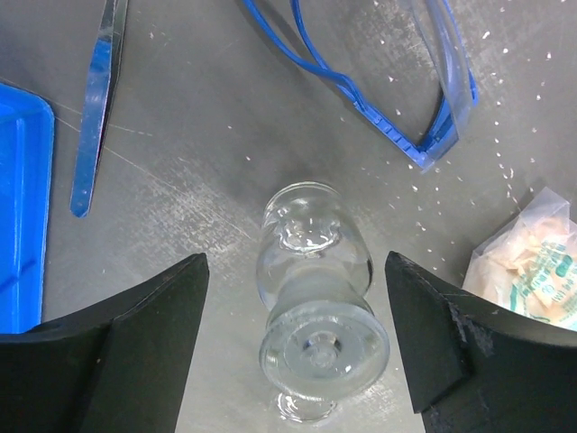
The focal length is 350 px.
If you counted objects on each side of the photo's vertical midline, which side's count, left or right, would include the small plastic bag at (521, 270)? right
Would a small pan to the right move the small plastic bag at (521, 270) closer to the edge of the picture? no
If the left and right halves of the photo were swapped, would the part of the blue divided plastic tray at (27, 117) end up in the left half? no
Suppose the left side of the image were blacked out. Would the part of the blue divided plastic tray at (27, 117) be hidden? yes
